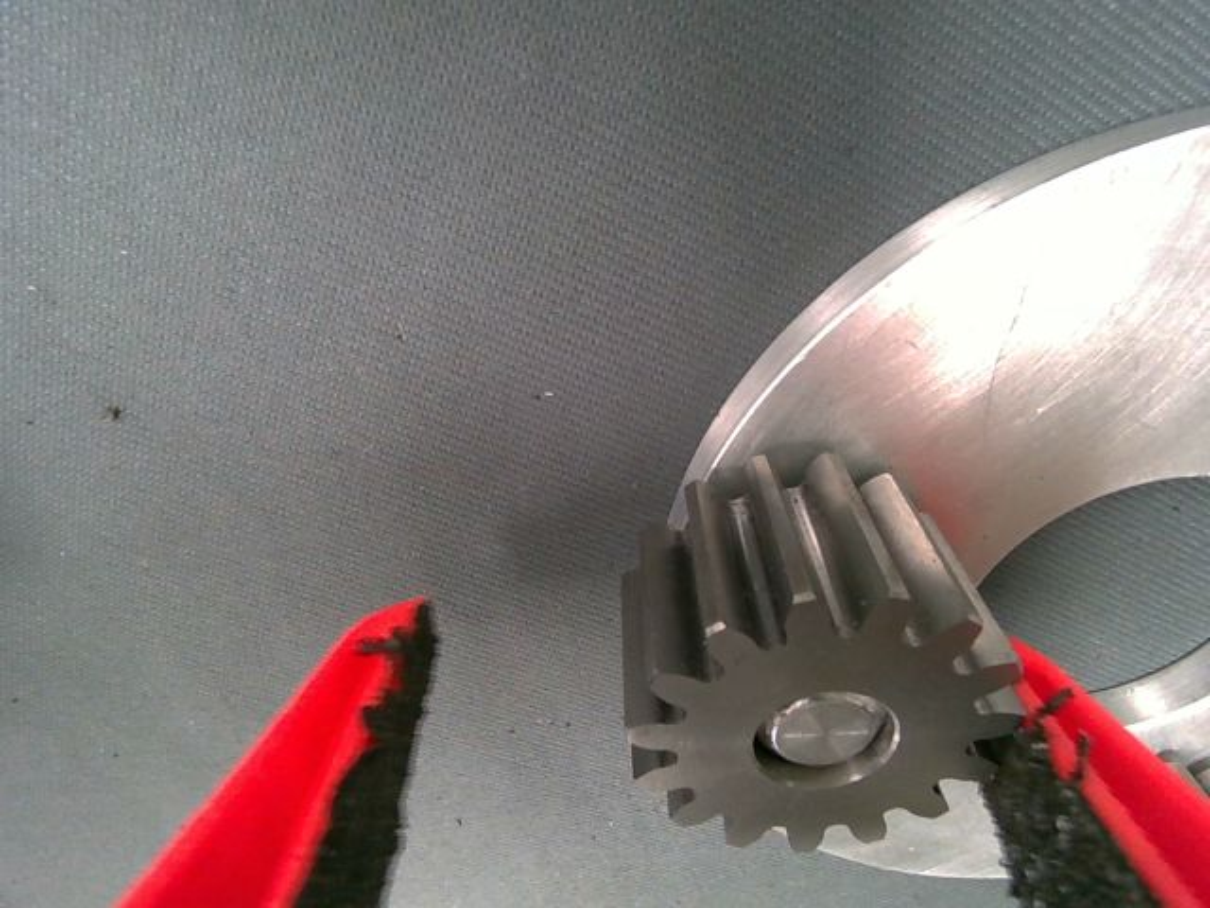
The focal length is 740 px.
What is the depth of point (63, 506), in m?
0.10
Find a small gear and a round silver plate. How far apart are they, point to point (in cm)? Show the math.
Small gear: pixel (821, 666), depth ≈ 7.4 cm
Round silver plate: pixel (1010, 360), depth ≈ 8.8 cm
Difference in the image plane ≈ 4.2 cm
Depth difference = 8.8 - 7.4 = 1.4 cm
Distance = √(difference in the image plane² + depth difference²) = √(4.2² + 1.4²) = 4.4 cm
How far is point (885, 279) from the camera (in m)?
0.08
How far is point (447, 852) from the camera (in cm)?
15.5
